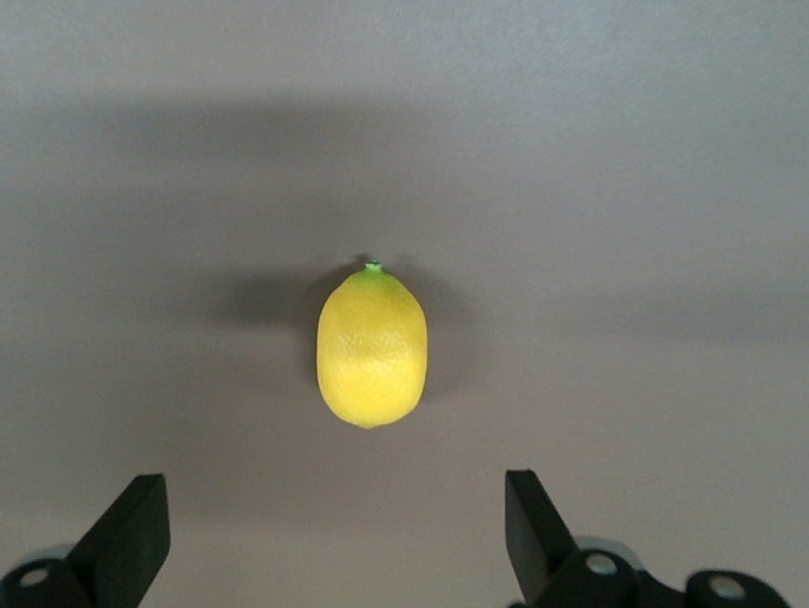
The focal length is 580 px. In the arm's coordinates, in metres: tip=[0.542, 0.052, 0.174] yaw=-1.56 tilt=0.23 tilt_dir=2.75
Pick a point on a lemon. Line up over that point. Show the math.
Lemon: pixel (372, 347)
Where the gripper would land: (376, 297)
Offset right in the image ≈ 0.000 m
Offset up in the image ≈ -0.020 m
Image right, in the arm's axes = (cos(yaw), sin(yaw)) = (cos(-1.56), sin(-1.56)) = (0.011, -1.000)
Image up, in the arm's axes = (-sin(yaw), cos(yaw)) = (1.000, 0.011)
Move = offset right × image right + offset up × image up = 0.000 × (0.011, -1.000) + (-0.020) × (1.000, 0.011) = (-0.020, 0.000) m
New position = tip + move = (0.542, 0.052) + (-0.020, 0.000) = (0.522, 0.052) m
Distance to move = √((-0.020)² + 0.000²) = 0.02000 m
Lined up before moving (within 0.02 m)? 0.02000 ≥ 0.02, so no
